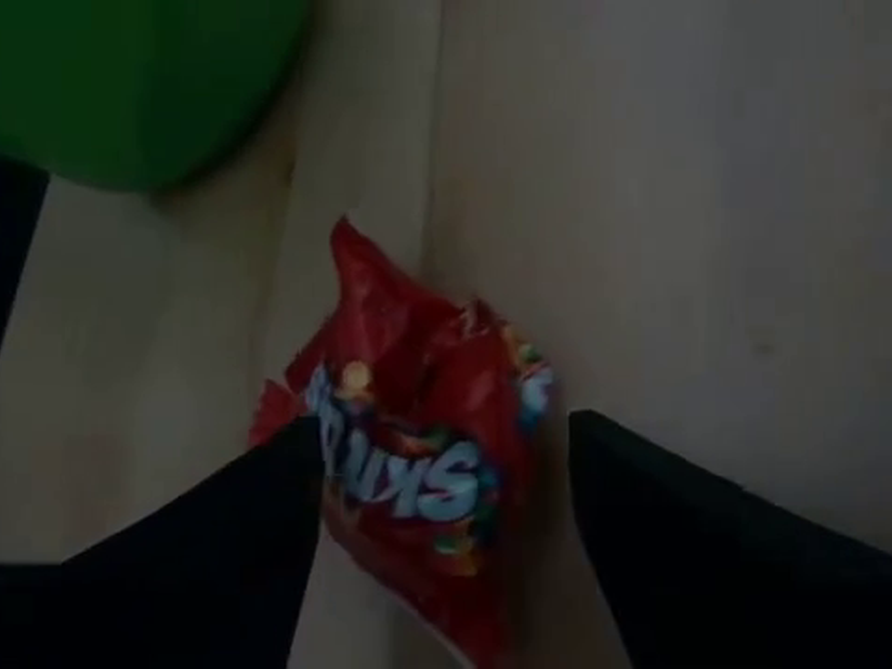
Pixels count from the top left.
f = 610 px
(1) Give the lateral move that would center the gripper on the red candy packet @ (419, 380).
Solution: Left: 0.6 centimeters
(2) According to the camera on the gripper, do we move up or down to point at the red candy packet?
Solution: Up
